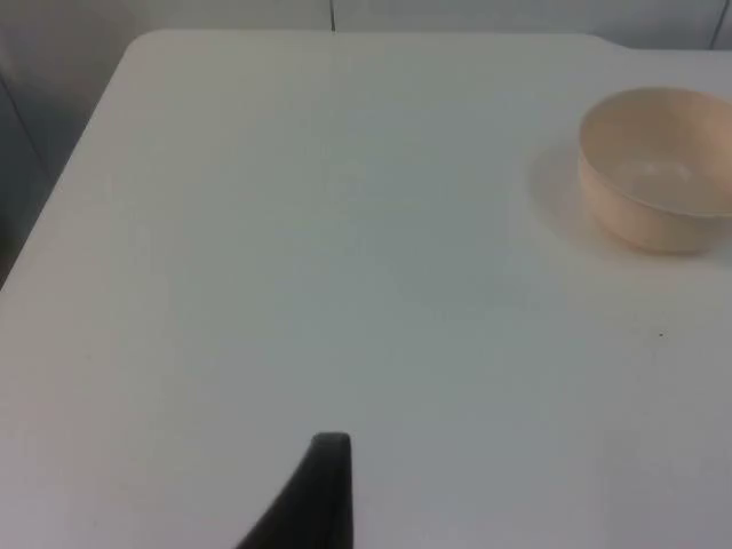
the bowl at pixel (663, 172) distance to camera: 58.7 cm
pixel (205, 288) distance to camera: 51.5 cm
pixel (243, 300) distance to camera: 50.8 cm
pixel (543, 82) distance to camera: 68.4 cm
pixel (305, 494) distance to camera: 9.4 cm
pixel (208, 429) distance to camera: 44.0 cm
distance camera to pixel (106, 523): 40.1 cm
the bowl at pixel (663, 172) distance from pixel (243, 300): 36.1 cm
